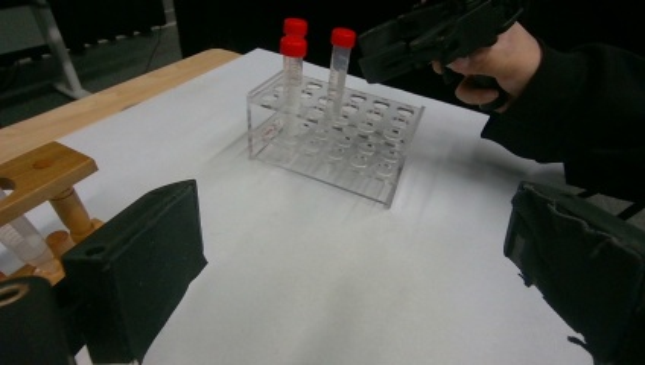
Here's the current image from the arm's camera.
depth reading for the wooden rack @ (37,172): 18.2 cm.
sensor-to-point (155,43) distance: 214.2 cm.
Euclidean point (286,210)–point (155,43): 232.1 cm.
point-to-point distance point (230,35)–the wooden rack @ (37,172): 144.4 cm.
